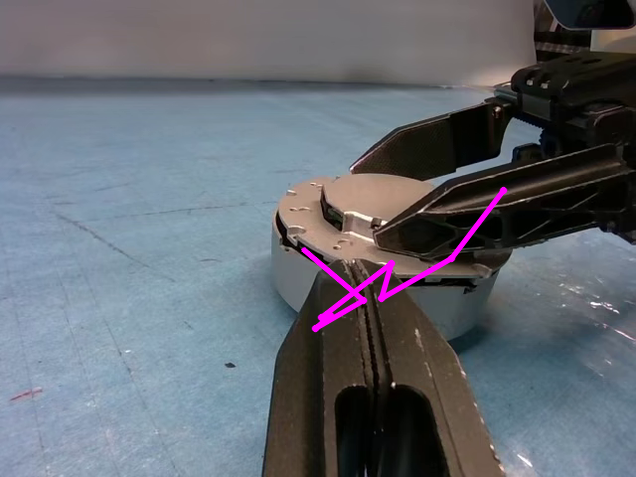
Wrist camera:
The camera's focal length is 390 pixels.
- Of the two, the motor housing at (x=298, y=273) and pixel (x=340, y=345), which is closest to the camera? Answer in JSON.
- {"result": "pixel (x=340, y=345)"}
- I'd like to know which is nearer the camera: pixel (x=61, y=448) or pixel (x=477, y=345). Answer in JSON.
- {"result": "pixel (x=61, y=448)"}
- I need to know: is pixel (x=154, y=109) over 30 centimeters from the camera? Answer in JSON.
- {"result": true}
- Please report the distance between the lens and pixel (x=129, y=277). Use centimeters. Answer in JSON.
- {"result_cm": 17.1}
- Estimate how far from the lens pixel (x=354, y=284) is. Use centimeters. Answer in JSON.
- {"result_cm": 8.3}
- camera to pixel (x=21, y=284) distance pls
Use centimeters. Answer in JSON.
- {"result_cm": 16.0}
